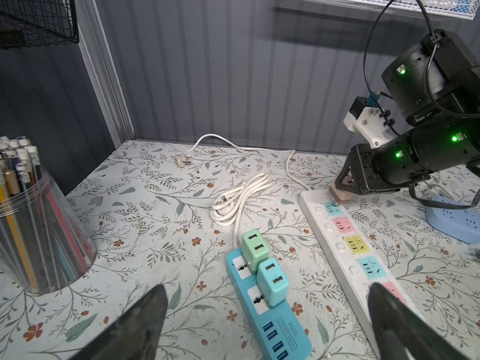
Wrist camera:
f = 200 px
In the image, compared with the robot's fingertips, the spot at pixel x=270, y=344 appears lower.
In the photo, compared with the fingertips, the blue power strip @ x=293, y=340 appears lower.
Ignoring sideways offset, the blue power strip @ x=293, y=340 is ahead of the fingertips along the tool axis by 2.9 in.
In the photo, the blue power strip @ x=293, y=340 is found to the right of the gripper.
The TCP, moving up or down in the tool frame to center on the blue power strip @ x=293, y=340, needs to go 7.0 in down.
